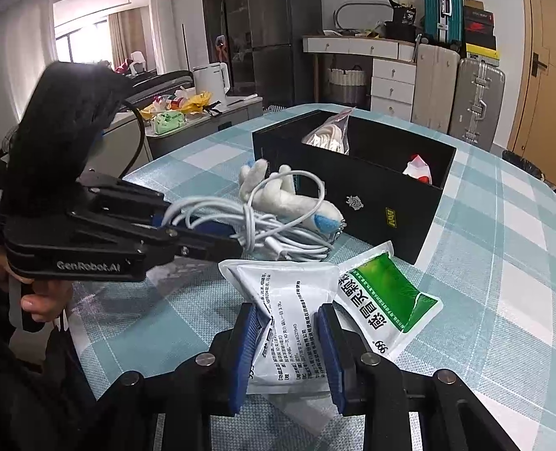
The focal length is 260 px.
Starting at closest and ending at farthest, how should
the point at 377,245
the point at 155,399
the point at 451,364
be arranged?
the point at 155,399
the point at 451,364
the point at 377,245

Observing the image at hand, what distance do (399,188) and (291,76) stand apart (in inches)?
91.87

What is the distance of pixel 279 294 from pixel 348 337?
4.7 cm

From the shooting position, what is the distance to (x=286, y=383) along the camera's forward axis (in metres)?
0.104

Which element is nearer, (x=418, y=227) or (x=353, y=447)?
(x=353, y=447)

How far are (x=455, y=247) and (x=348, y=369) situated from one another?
200 millimetres

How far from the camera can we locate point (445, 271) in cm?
18.2

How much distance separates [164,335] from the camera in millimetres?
155

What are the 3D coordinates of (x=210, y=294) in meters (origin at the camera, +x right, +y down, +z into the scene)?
(-0.050, 0.051, 0.182)

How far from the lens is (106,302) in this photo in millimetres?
177

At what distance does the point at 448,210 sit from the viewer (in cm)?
24.7

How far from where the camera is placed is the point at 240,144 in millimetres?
411

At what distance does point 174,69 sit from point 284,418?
13.200 ft

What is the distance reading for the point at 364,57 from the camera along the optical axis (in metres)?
1.803

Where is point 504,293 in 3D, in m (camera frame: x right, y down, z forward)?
(0.200, 0.054, 0.153)

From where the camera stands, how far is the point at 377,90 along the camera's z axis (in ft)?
5.509

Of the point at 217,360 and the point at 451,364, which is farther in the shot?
the point at 451,364
